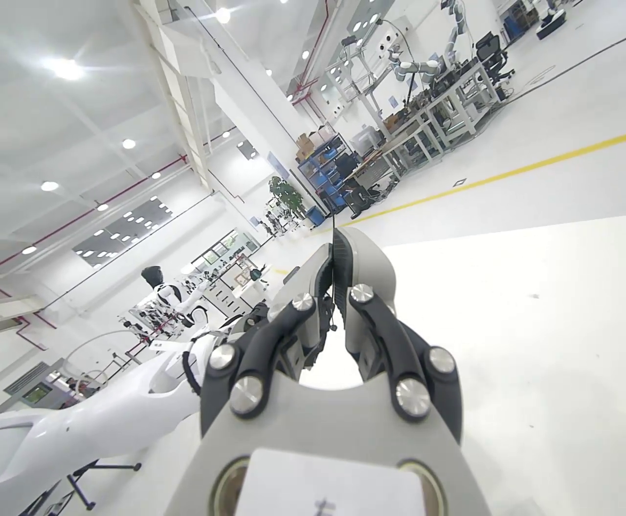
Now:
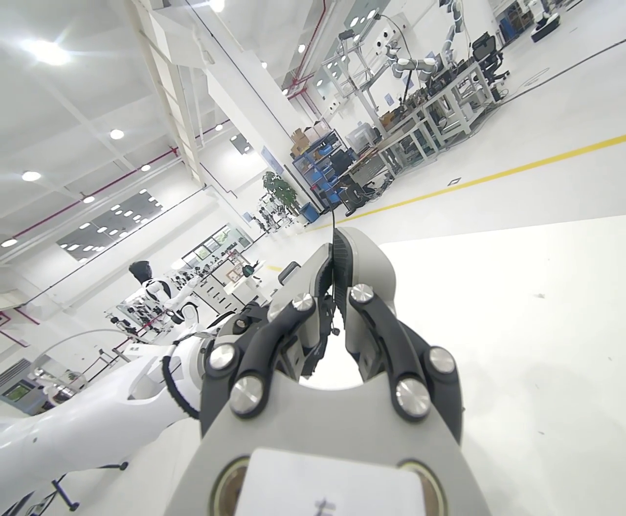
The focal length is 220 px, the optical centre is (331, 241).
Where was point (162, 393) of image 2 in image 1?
[176, 390]
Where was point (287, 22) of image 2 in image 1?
[291, 30]
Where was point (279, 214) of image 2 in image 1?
[286, 218]
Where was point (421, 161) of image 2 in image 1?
[426, 162]
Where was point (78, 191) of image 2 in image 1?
[92, 199]
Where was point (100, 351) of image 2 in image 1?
[114, 354]
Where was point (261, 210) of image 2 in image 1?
[267, 214]
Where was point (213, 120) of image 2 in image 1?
[221, 128]
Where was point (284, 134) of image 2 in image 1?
[289, 139]
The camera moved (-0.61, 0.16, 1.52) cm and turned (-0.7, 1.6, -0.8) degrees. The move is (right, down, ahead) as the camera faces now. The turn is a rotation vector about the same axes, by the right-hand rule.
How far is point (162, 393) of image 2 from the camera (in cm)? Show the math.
In image 1: (176, 390)
Lens distortion: small
Corrected for the turn = (176, 390) rotated by (0.7, -1.6, 0.8) degrees = (166, 387)
Disparity in y = 387 - 393 = -6 px, too small to triangulate
Depth ≈ 28.9 cm
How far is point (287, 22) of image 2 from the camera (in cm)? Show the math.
In image 1: (291, 30)
Lens distortion: small
Corrected for the turn = (291, 30) rotated by (0.7, -1.6, 0.8) degrees = (287, 23)
Disparity in y = 23 - 22 = 1 px, too small to triangulate
Depth ≈ 495.2 cm
